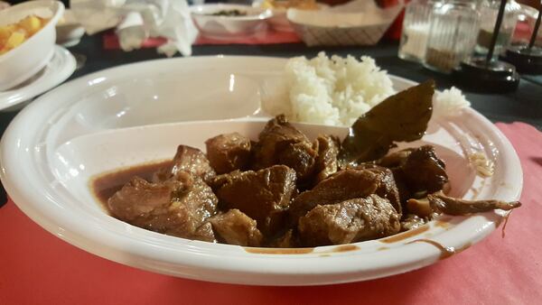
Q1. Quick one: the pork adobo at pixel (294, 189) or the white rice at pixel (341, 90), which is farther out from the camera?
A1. white rice

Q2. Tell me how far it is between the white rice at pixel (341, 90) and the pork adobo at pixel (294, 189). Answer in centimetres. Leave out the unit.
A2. 11.3

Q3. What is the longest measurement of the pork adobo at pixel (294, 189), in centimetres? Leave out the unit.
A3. 18.2

